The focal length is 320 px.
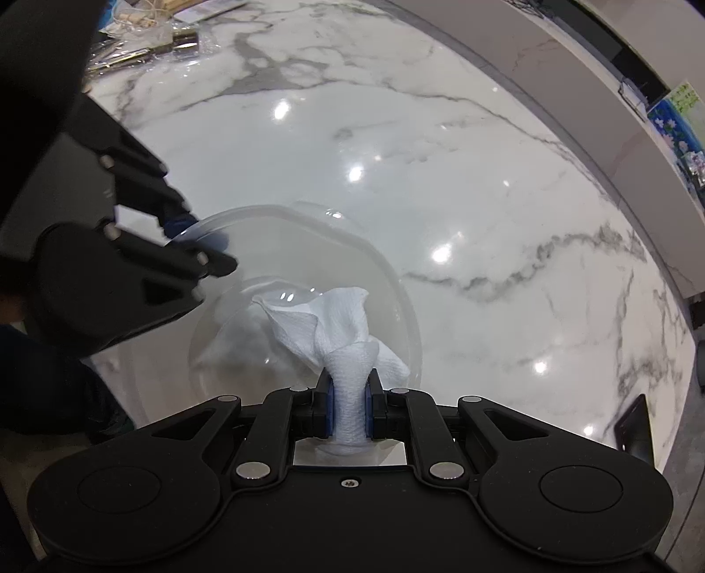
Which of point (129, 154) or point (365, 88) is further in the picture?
point (365, 88)

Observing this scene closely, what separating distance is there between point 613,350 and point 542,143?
285mm

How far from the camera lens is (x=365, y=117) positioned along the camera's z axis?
316mm

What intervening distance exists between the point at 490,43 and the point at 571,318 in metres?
1.34

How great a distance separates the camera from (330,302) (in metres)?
0.16

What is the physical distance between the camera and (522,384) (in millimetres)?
262

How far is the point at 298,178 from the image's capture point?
0.918 ft

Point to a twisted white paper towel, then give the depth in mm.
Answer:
(335, 331), 147 mm

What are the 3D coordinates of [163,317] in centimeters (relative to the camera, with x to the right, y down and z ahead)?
(-7.3, 1.1, 11.2)

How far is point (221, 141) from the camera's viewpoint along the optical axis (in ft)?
0.91

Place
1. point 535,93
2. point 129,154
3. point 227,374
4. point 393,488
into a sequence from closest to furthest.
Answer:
1. point 393,488
2. point 129,154
3. point 227,374
4. point 535,93

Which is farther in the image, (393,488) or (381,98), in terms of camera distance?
(381,98)

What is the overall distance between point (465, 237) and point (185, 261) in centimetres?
24.2

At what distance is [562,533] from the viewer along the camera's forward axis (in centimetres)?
3.3

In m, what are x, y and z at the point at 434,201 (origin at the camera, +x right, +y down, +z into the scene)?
(0.077, -0.080, 0.298)

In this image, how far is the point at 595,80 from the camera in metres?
0.81

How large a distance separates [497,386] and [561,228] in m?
0.21

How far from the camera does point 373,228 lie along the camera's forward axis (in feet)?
0.91
